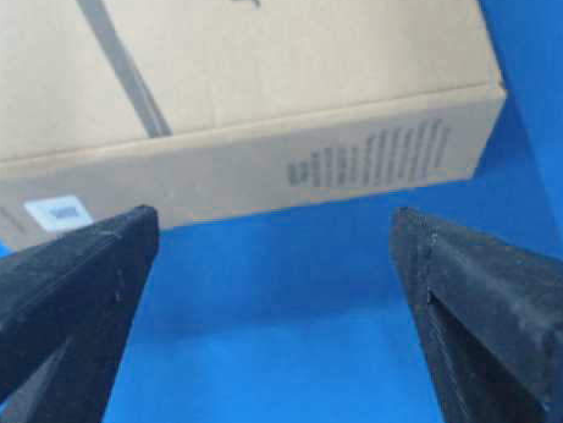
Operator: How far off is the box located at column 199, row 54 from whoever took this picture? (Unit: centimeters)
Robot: Roughly 29.5 cm.
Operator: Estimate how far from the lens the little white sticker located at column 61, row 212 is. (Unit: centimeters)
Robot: It's 31.5 cm away.
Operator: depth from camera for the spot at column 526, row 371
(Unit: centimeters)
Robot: It's roughly 9.5 cm from the lens.
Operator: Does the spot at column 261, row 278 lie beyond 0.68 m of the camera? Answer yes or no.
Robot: no
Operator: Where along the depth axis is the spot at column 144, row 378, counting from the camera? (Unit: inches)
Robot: It's 12.7 in away.
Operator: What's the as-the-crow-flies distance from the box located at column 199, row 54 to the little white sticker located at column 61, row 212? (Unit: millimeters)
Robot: About 84 mm apart.
